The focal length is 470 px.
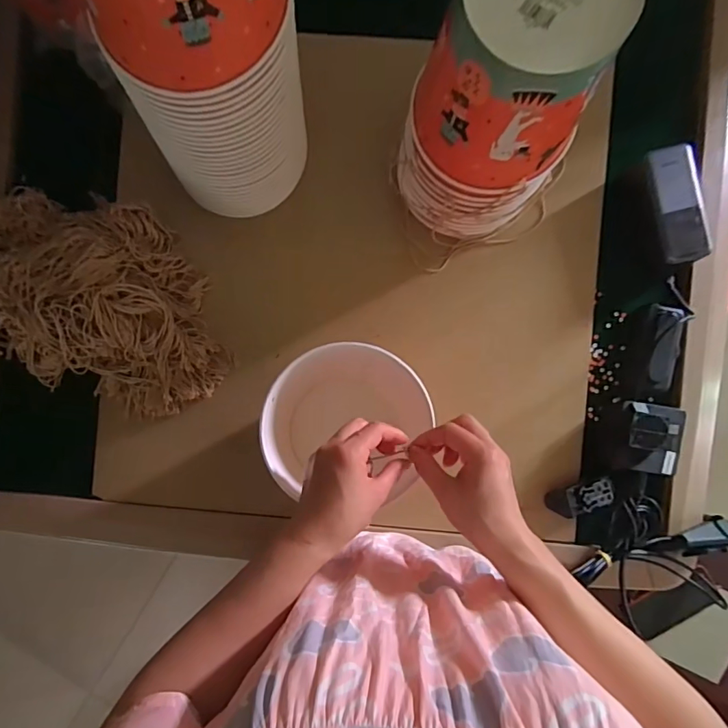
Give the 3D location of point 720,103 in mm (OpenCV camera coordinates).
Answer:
(422, -300, 671)

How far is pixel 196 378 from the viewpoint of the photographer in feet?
1.80

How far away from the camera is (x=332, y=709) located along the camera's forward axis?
23.0 centimetres

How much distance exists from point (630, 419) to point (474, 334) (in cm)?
19.5

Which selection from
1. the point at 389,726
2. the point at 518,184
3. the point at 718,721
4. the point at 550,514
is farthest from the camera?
the point at 550,514

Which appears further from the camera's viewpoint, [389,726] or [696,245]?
[696,245]

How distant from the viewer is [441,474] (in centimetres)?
39.9

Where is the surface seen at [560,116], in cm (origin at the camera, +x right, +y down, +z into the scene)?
(15.7, -19.5, 44.3)

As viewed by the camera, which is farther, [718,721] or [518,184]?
[518,184]

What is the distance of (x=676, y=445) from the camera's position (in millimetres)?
558

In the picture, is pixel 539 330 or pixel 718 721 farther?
pixel 539 330

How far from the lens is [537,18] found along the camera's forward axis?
16.14 inches

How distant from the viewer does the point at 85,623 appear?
1.67m

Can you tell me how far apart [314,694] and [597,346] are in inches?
20.88

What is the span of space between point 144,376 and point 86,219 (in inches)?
7.11

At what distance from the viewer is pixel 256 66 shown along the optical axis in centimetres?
41.2

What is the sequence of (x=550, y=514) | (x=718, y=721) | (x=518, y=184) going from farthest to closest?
1. (x=550, y=514)
2. (x=518, y=184)
3. (x=718, y=721)

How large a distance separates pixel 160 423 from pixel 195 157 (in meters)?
0.30

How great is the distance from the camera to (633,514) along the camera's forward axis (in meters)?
0.56

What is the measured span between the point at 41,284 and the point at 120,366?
11.5 centimetres

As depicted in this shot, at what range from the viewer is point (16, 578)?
1509 mm

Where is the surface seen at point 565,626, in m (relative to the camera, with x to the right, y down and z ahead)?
(0.148, 0.197, 0.336)

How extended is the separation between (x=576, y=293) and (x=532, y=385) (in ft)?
0.38
